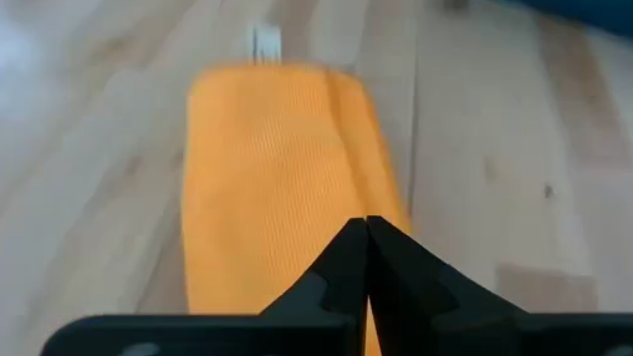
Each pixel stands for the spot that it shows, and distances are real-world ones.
the spot at column 391, row 319–the spot at column 552, row 201 distance: 7.5 inches
front-most of the spot at column 202, row 117, the spot at column 101, row 265: the spot at column 101, row 265
the spot at column 202, row 117 → the spot at column 101, row 265 length: 3.9 inches
depth of the spot at column 301, row 90: 9.9 inches
the spot at column 391, row 319 distance to camera: 3.1 inches
